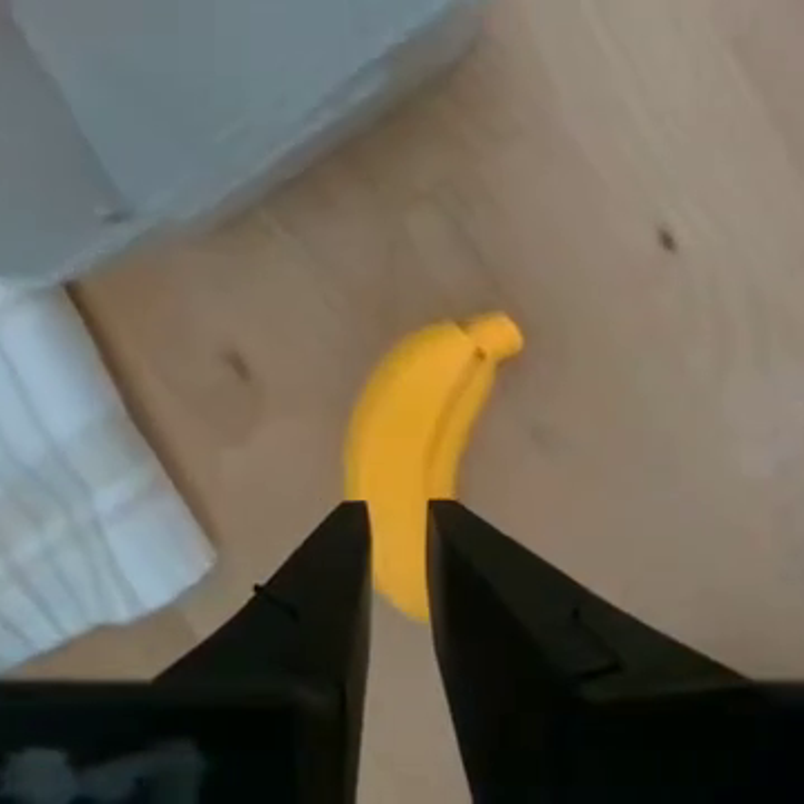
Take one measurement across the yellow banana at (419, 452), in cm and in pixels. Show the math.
True size ≈ 3.2 cm
Edges: (350, 428), (461, 467)
Apparent size = √((461 - 350)² + (467 - 428)²) = 118 px
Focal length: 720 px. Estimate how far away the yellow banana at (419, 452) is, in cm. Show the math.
Distance = focal length · true size / apparent size = 720 · 3.2 / 118 = 19.5 cm
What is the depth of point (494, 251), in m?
0.199
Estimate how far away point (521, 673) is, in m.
0.066
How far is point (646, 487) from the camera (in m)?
0.206
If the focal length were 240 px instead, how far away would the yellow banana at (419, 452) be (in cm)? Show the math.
Distance = focal length · true size / apparent size = 240 · 3.2 / 118 = 6.5 cm
